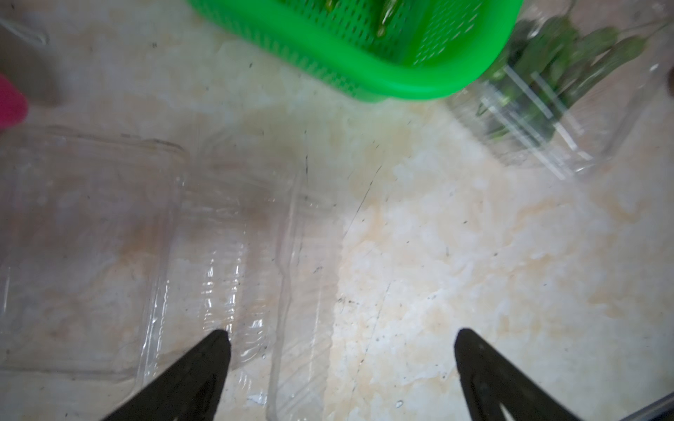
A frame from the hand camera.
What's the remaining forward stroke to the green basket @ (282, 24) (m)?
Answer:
0.078
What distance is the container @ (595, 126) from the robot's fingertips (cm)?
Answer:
34.6
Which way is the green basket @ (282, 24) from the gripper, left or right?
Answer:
left
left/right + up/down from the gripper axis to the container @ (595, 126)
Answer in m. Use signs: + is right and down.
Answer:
0.278, -0.047
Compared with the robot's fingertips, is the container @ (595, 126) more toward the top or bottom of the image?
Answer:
top
